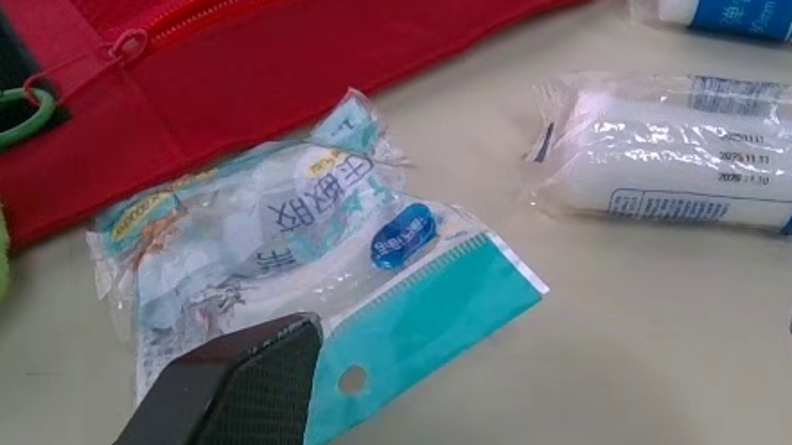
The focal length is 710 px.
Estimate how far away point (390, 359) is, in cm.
13.1
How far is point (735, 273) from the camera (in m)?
0.169
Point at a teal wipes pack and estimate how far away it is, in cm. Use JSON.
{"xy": [299, 226], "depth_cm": 15.1}
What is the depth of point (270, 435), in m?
0.081
